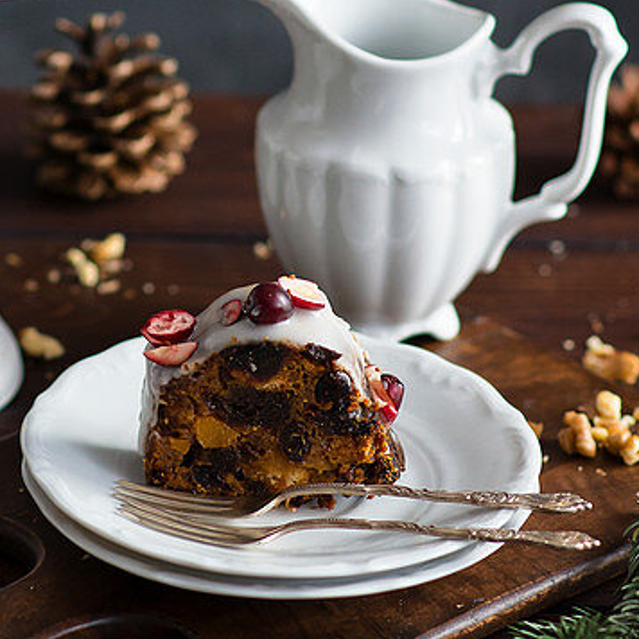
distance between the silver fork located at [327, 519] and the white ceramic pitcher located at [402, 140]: 0.189 metres
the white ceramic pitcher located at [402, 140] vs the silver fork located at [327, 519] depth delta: 0.148 metres
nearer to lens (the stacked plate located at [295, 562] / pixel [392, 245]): The stacked plate located at [295, 562]
